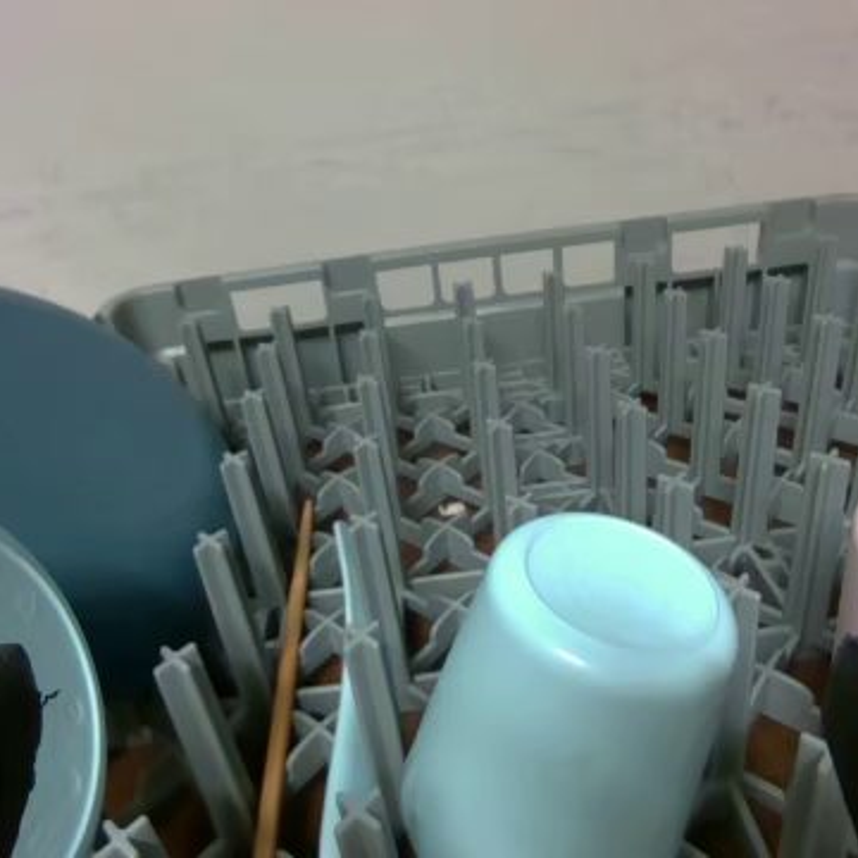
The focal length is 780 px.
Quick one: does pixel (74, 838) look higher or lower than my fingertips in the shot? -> Lower
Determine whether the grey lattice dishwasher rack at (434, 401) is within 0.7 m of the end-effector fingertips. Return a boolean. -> True
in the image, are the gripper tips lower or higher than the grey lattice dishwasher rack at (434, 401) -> Lower
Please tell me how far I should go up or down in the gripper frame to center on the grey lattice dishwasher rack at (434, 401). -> Down 0.120 m
